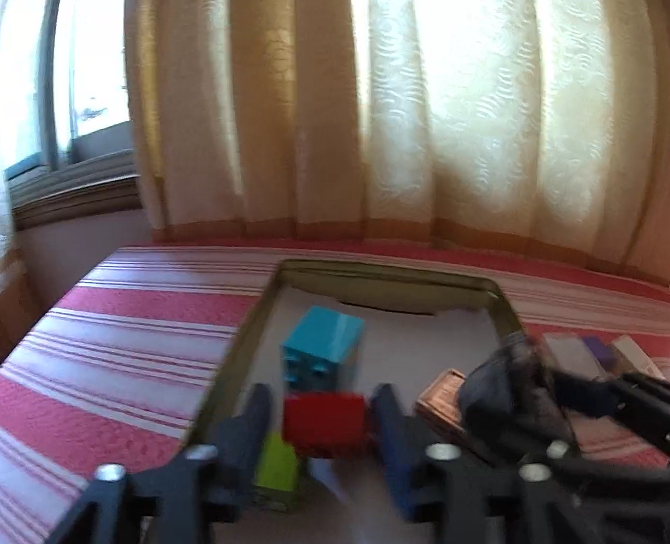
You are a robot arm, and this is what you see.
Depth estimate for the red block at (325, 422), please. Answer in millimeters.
98 mm.
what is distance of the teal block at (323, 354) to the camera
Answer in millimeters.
143 mm.
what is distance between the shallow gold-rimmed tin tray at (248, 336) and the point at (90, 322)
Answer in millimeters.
206 mm.
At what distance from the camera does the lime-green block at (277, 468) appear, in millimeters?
122 mm.
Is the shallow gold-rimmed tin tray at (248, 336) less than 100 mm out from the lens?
No.
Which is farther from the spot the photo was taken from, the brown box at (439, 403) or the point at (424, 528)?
The brown box at (439, 403).
